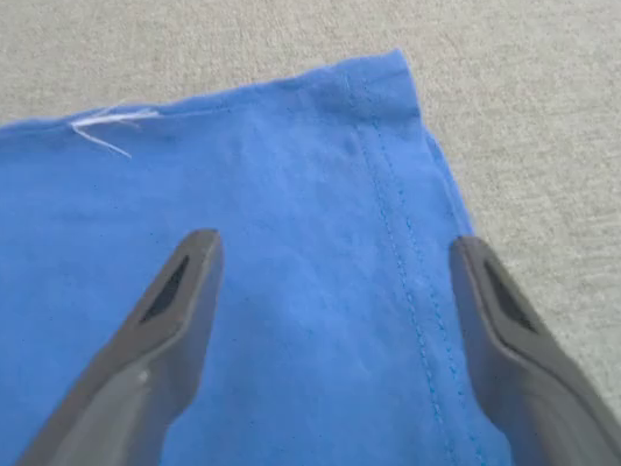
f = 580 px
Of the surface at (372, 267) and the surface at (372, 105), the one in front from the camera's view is the surface at (372, 267).
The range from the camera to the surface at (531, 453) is 7.2 cm.
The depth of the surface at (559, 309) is 12.3 cm.
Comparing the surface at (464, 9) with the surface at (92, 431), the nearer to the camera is the surface at (92, 431).
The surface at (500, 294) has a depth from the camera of 8.9 cm.
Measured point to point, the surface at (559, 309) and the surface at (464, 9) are 12.3 cm apart.
